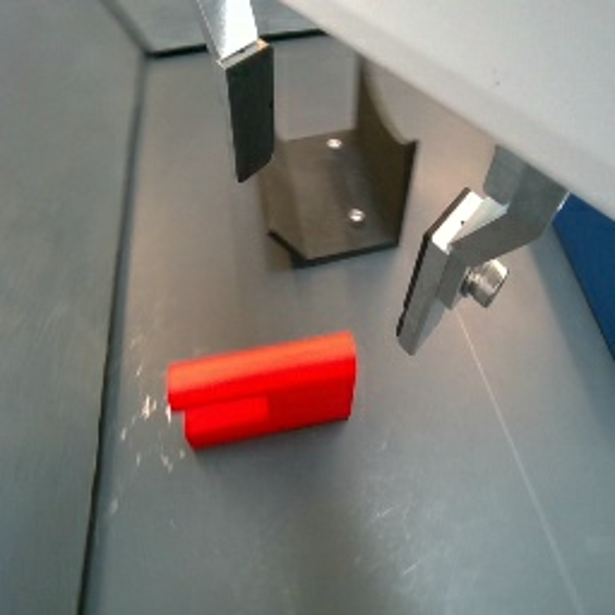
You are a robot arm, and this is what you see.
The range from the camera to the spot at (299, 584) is 19.8cm.
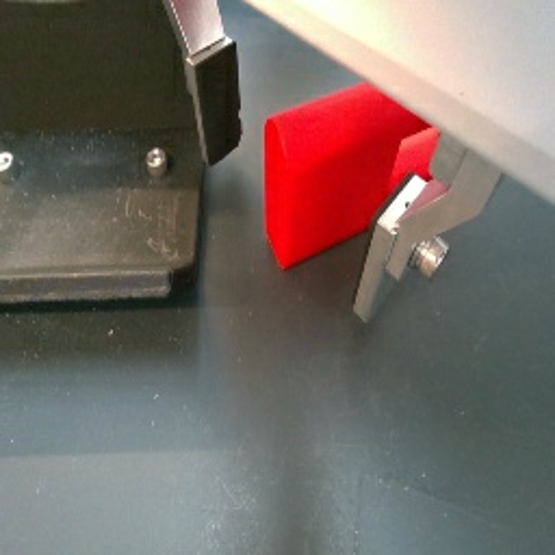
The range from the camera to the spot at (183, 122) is 18.3cm.
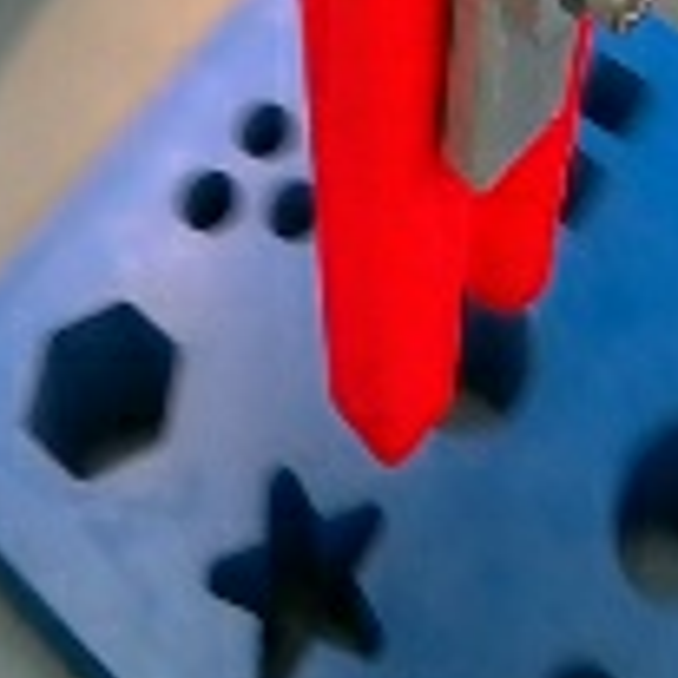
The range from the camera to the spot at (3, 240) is 36.9cm.
